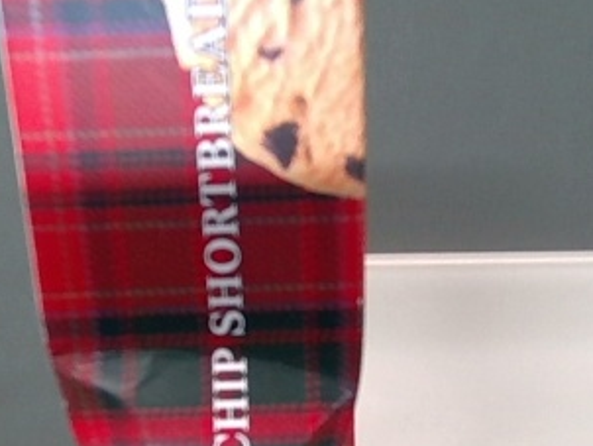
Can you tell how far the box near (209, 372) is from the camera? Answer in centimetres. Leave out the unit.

8.6

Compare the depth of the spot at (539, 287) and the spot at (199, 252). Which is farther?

spot at (539, 287)

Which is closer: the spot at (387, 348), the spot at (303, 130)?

spot at (303, 130)

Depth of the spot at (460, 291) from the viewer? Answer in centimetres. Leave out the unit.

42.2

